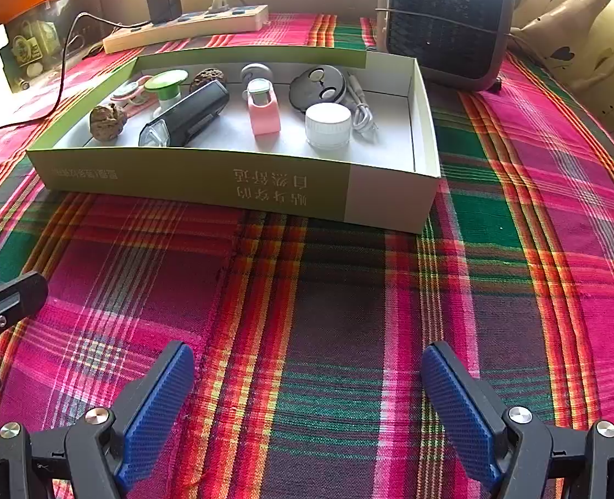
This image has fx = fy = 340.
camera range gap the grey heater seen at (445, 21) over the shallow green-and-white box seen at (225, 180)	67mm
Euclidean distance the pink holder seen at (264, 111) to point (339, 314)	129mm
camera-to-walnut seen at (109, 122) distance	196mm
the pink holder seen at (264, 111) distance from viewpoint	191mm
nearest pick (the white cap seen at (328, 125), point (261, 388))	Point (261, 388)
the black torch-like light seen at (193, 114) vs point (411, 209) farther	The black torch-like light seen at (193, 114)
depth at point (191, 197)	164mm
